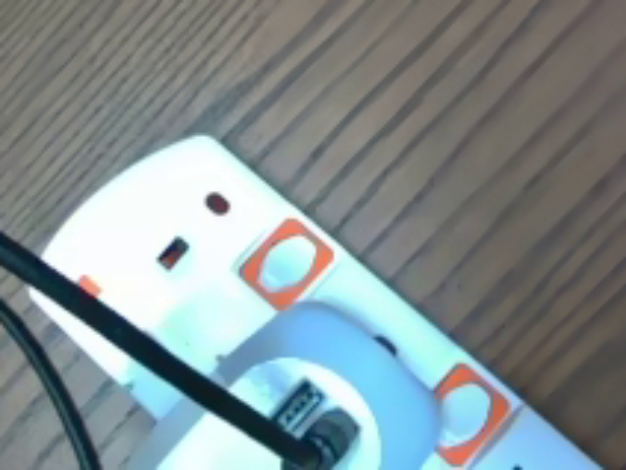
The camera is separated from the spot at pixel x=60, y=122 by 28 centimeters.
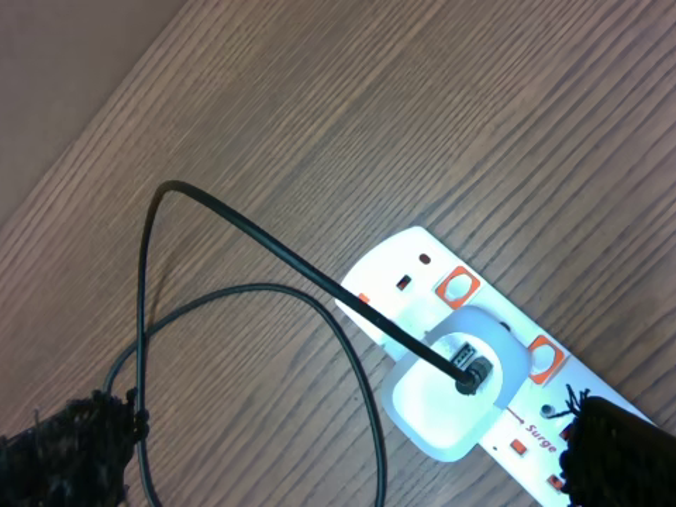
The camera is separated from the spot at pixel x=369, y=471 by 27 centimeters.
